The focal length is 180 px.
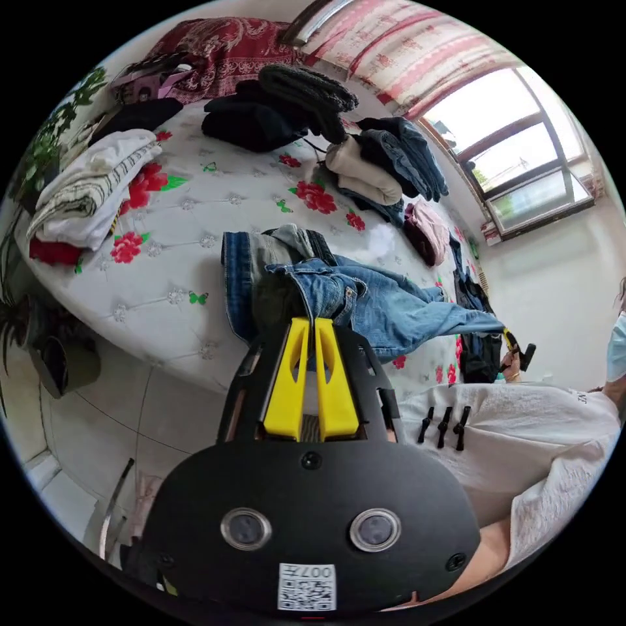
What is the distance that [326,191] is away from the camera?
1.721ft

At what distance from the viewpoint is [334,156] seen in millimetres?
422

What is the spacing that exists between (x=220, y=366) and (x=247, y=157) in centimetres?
57.8

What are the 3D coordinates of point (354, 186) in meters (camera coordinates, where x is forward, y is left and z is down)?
(0.516, -0.133, -0.437)

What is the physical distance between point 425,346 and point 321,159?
0.830m

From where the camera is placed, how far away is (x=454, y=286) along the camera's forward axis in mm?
939

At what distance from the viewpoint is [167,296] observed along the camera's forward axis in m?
0.262

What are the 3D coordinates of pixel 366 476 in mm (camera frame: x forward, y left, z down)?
(41, -16, 48)

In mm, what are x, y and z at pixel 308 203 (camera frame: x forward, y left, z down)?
(473, 19, -329)

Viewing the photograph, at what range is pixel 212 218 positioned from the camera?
0.331 meters

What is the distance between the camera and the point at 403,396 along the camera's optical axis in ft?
1.637

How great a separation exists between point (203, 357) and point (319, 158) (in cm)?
78.2

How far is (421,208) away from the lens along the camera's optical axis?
0.711m

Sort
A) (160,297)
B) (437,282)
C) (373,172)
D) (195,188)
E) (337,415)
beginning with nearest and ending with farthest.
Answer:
(337,415)
(160,297)
(195,188)
(373,172)
(437,282)

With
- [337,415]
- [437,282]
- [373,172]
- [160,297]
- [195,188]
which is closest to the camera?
[337,415]

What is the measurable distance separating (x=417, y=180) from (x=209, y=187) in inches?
24.53

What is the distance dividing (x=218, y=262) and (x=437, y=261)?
35.14 inches

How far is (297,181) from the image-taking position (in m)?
0.473

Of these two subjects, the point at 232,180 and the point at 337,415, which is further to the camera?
the point at 232,180

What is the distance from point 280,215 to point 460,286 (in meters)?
1.173

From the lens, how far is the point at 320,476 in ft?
0.137
